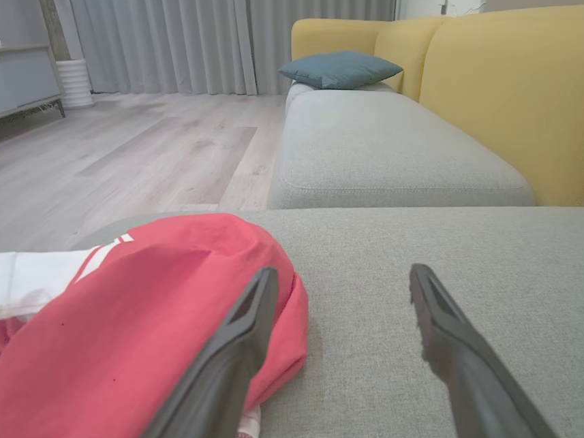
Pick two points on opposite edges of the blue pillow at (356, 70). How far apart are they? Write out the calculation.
Physical size ~ 64.4 cm
Endpoints: (279, 70), (401, 70)
Size in pixels = 401 - 279 = 122 px
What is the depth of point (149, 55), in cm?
317.0
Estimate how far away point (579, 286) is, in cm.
32.3
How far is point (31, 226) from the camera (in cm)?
111.6
